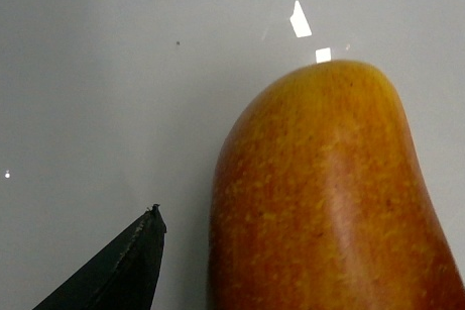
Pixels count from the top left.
[request] Is the mango at (336, 231) less than 5 centimeters away from the gripper tips or not? Yes or no?
[reply] yes
